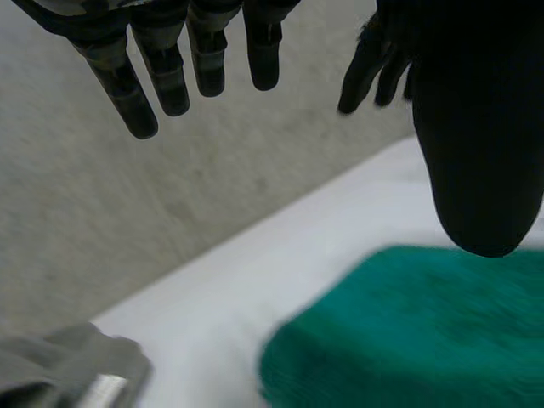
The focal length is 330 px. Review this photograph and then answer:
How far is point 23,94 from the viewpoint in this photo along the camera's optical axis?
21.04 inches

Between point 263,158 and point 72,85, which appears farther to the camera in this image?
point 263,158

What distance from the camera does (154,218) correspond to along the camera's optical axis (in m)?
0.631

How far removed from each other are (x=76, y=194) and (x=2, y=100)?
17.8cm

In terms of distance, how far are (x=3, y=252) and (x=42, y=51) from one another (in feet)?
1.096

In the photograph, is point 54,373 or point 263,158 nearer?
point 54,373

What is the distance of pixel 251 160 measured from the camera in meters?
0.712

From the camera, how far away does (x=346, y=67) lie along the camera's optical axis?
0.812 m

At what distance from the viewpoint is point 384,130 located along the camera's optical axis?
873mm

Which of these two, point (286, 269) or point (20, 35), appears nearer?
point (286, 269)

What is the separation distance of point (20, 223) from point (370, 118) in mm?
771

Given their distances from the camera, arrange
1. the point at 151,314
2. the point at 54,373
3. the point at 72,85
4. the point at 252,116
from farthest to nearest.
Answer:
the point at 252,116 > the point at 72,85 > the point at 151,314 > the point at 54,373

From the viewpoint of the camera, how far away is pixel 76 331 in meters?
0.407

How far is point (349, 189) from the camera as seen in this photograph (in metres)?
0.657

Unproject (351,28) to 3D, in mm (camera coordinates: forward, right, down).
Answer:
(813, 193, -438)

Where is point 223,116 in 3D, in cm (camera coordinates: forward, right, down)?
(68.2, -10.2, -18.4)

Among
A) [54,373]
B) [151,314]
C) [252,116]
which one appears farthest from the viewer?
[252,116]

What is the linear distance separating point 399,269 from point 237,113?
52.9 centimetres

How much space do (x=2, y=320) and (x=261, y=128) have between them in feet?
1.881

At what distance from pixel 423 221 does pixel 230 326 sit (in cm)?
25.4

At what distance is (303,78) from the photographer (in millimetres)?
759

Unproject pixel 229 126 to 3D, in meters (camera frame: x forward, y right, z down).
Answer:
(0.688, -0.090, -0.166)

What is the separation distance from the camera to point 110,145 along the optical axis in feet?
1.945
